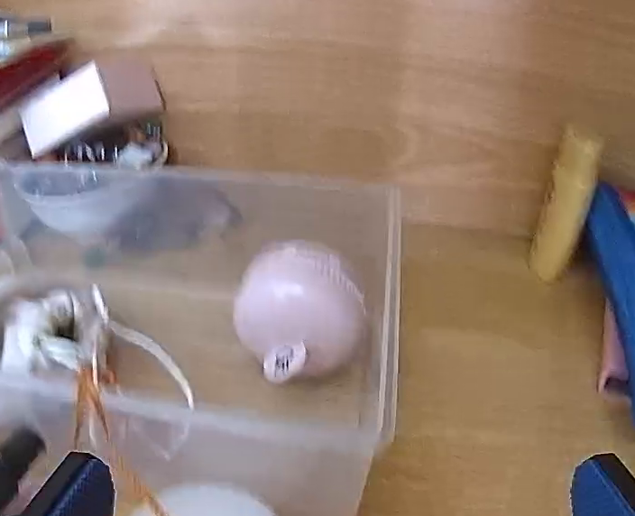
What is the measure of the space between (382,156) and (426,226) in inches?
2.39

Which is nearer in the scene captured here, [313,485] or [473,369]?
[313,485]

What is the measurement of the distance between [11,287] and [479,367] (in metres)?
0.244

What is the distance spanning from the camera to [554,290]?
0.342 meters

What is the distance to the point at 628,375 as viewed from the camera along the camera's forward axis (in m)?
0.253

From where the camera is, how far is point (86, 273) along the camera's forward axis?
34.2cm

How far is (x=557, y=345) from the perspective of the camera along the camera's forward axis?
0.301 meters

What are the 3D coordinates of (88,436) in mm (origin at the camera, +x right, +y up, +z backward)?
(-87, -66, -191)

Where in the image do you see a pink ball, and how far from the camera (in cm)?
(299, 313), 24.6 cm

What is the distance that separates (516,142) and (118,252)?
0.270 m

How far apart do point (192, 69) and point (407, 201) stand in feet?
0.587

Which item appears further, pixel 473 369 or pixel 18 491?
pixel 473 369

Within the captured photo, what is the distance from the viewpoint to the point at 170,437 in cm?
18.1

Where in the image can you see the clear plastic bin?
[205,392]

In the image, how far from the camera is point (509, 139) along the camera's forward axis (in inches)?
13.98

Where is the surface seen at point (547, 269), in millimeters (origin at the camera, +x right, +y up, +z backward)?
(151, -6, -344)

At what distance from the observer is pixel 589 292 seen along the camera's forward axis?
0.343 m

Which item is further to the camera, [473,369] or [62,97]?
[62,97]

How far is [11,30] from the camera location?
32.4 centimetres
